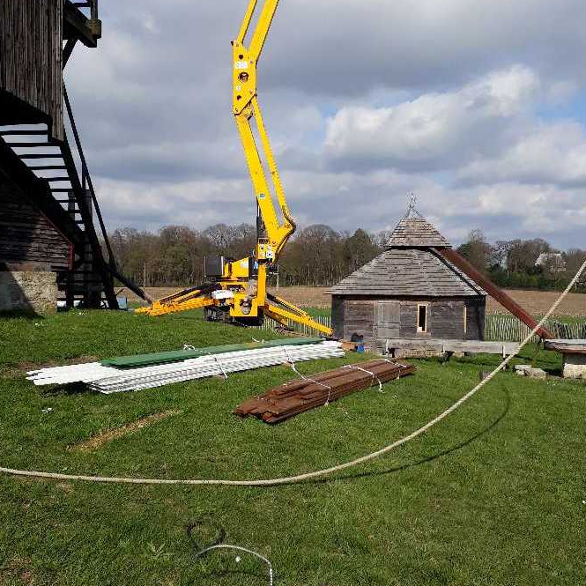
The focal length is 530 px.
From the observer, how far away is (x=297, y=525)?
5568 mm

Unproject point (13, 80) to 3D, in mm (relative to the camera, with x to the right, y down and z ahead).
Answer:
(-6545, -4975, 12186)

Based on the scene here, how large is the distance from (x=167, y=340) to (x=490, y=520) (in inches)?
350

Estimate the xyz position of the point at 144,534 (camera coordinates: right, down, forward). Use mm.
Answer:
(-1382, 2249, 5032)

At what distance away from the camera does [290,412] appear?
28.7ft

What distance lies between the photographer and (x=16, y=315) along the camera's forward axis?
41.8ft

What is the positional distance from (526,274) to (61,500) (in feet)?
270

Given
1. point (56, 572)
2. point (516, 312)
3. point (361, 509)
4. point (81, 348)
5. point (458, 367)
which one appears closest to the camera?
point (56, 572)

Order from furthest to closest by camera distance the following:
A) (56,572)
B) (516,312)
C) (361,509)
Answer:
(516,312) → (361,509) → (56,572)

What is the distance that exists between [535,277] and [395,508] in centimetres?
7337

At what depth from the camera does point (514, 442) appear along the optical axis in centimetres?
907

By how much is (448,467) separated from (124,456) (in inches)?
173

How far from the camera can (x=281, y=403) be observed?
8905 mm

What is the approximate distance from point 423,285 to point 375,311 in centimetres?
234

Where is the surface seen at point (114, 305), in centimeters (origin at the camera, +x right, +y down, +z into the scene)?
(-684, 47, 2028)

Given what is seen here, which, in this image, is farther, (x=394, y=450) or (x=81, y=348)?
(x=81, y=348)

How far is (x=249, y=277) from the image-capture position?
68.0ft

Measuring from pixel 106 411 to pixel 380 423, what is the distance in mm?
4445

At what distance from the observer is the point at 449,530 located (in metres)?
5.86

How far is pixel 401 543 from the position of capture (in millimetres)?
5509

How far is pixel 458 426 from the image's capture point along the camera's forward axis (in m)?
9.56

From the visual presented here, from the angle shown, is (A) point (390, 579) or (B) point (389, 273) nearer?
(A) point (390, 579)
